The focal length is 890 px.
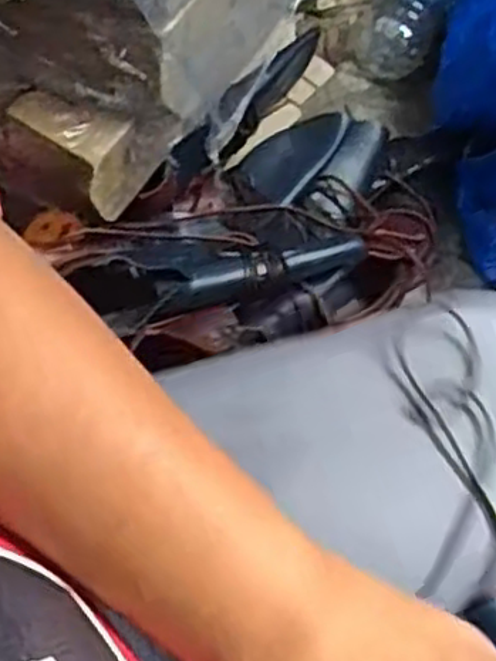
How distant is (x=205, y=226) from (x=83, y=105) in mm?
167

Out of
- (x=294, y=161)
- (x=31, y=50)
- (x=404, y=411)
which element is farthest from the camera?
(x=294, y=161)

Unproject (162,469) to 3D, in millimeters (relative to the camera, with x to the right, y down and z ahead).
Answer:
(-26, 42, 264)

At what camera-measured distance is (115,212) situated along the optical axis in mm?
762

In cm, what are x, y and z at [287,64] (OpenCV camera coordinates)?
(4.1, -27.3, 92.1)

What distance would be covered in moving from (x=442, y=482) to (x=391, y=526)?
0.087ft

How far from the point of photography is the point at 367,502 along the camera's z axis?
13.45 inches

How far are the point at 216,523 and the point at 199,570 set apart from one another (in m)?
0.01

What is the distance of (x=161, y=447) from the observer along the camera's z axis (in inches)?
10.60

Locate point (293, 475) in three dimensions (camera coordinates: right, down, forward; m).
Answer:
(0.017, 0.056, 0.340)

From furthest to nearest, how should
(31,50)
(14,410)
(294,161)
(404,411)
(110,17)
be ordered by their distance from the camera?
1. (294,161)
2. (31,50)
3. (110,17)
4. (404,411)
5. (14,410)

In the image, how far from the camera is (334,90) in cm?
97.9

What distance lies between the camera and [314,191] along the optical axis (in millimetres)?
840

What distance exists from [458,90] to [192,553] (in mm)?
719

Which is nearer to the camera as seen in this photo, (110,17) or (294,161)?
(110,17)

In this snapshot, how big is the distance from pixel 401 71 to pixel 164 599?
0.81m

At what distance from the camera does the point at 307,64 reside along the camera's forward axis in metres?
0.96

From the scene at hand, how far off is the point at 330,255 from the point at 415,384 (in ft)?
1.28

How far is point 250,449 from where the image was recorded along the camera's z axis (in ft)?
1.12

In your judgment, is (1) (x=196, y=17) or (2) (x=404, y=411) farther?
(1) (x=196, y=17)

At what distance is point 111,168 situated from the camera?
0.71m

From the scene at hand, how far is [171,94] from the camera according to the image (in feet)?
2.17

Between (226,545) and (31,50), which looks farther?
(31,50)
